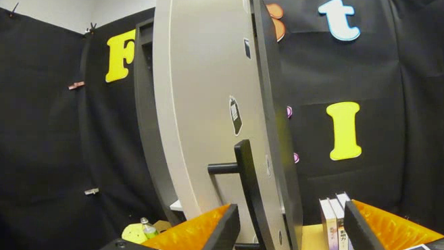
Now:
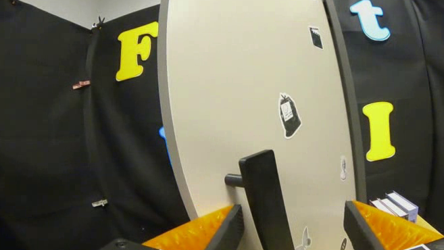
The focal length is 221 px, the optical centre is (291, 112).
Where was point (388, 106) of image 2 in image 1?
[355, 106]
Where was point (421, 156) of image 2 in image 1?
[391, 157]
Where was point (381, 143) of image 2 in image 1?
[346, 143]
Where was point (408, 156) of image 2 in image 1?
[376, 157]
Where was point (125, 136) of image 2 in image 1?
[113, 131]
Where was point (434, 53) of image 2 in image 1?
[407, 52]
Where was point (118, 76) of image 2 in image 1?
[107, 78]
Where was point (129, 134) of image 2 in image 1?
[117, 129]
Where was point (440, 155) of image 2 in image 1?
[412, 157]
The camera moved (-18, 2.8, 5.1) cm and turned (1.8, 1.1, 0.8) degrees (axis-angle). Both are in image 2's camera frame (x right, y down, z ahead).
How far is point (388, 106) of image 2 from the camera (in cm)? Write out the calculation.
Match in image 1: (355, 106)
Lens distortion: too large to triangulate
Depth by eye ~ 99.6 cm
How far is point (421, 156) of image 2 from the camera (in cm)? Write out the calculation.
Match in image 1: (391, 157)
Lens distortion: too large to triangulate
Depth by eye ~ 100.9 cm
